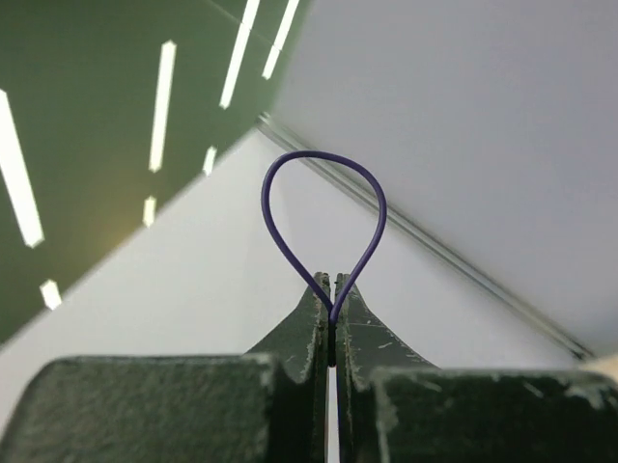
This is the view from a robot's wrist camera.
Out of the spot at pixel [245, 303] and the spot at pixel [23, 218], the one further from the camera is the spot at pixel [23, 218].
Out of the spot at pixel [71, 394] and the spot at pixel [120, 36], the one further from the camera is the spot at pixel [120, 36].
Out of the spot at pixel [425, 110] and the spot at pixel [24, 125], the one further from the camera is the spot at pixel [24, 125].
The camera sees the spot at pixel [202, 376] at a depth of 1.4 in.
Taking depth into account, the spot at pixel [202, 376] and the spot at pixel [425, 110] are 32.7 in apart.
